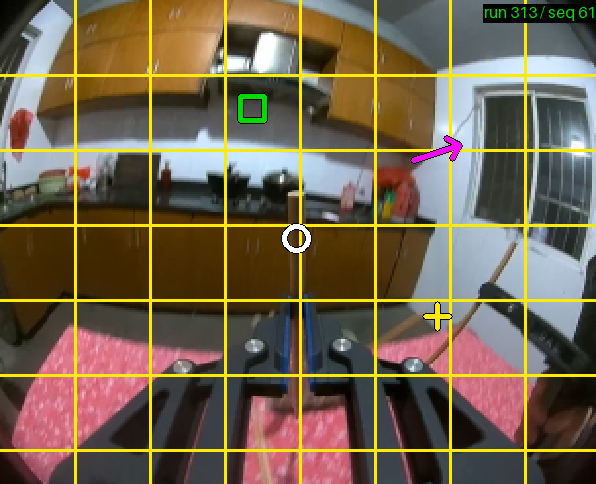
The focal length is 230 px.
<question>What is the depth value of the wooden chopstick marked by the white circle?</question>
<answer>The wooden chopstick marked by the white circle lies at roughly 0.09 m from the camera.</answer>
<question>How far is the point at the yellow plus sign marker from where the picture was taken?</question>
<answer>Measured from the camera, the point at the yellow plus sign marker is 1.69 m away.</answer>
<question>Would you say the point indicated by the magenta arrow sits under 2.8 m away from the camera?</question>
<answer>Yes</answer>
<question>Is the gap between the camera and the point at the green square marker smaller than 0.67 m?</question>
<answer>No</answer>
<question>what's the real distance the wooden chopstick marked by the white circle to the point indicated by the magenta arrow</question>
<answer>The point indicated by the magenta arrow lies at a distance from the wooden chopstick marked by the white circle of about 2.17 m.</answer>
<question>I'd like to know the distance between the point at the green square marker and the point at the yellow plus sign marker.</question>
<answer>A straight line from the point at the green square marker to the point at the yellow plus sign marker would be 2.37 m long.</answer>
